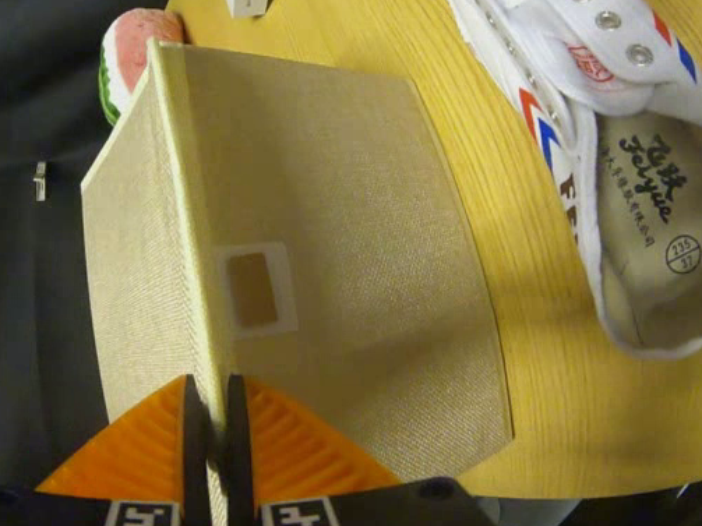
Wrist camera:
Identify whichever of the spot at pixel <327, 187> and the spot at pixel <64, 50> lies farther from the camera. the spot at pixel <64, 50>
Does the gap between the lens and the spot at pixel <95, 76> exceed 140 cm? no
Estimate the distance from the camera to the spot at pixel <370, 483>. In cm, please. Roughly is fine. 9 cm
